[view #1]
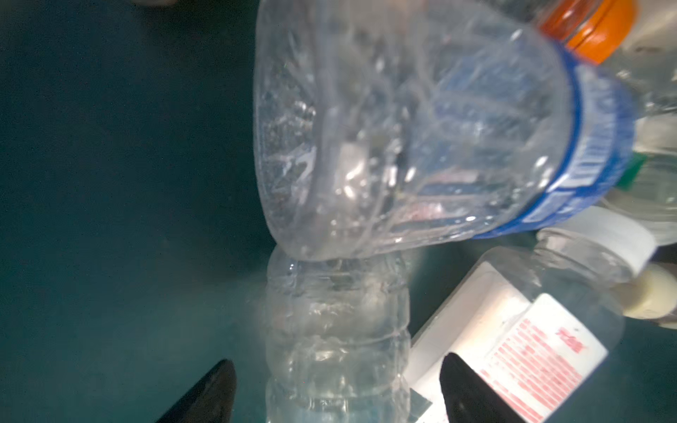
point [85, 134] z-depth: 0.11 m
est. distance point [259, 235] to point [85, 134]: 0.09 m
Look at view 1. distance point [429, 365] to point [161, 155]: 0.17 m
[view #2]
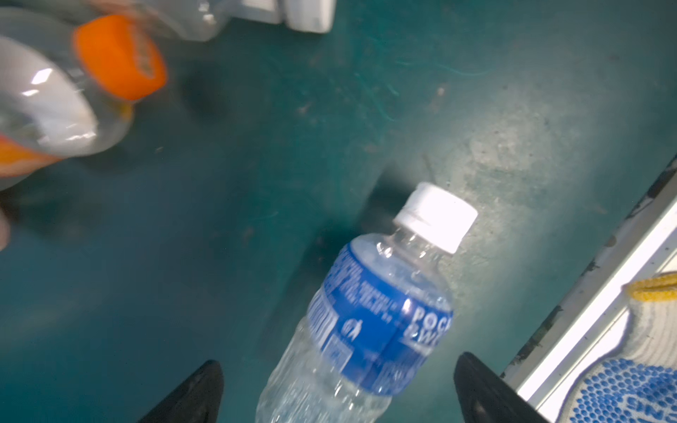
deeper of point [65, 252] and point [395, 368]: point [65, 252]
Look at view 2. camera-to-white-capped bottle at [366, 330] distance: 0.10 m
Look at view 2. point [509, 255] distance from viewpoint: 0.15 m
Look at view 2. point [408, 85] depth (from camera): 0.13 m
